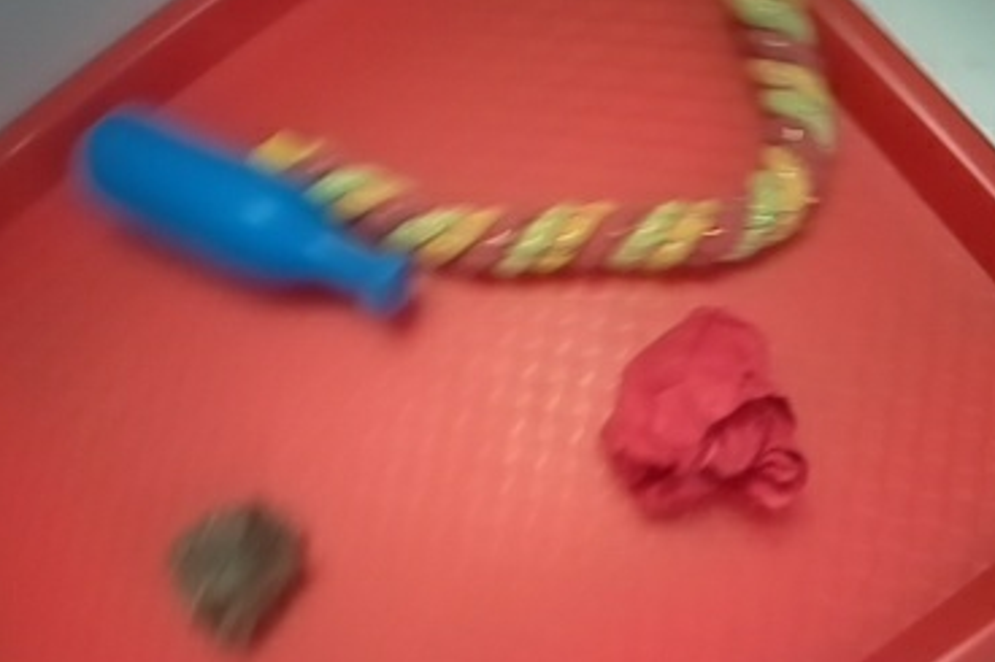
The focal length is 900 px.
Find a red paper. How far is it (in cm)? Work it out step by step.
Location: (701, 425)
Edges: (609, 458), (779, 394)
Size in the image = √((779 - 609)² + (458 - 394)²) = 182 px
Actual size ≈ 4.4 cm
Distance from the camera = focal length · actual size / size in the image = 900 · 4.4 / 182 = 21.8 cm
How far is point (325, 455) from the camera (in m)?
0.259
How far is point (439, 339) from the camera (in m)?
0.259
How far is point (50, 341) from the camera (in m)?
0.279
